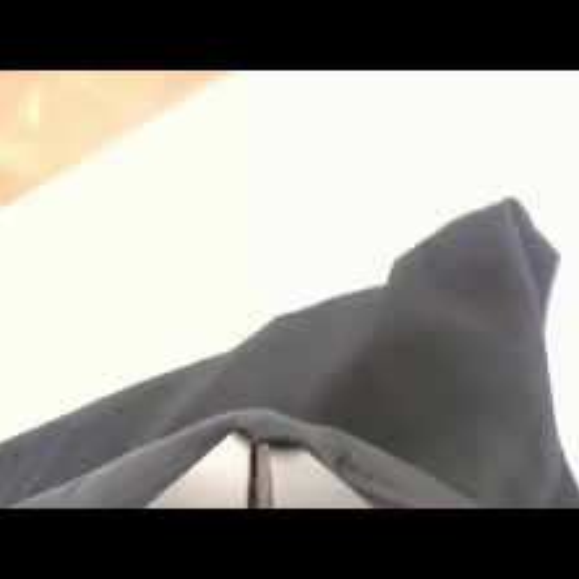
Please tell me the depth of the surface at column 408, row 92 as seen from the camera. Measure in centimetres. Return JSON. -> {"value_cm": 35.4}
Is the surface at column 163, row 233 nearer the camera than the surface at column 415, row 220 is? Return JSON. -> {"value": false}
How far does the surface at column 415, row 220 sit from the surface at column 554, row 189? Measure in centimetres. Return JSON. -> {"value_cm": 6.9}
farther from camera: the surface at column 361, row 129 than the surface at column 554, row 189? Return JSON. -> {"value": true}
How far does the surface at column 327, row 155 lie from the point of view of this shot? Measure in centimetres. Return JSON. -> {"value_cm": 37.9}
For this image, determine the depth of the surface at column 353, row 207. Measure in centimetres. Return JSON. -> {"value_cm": 36.1}
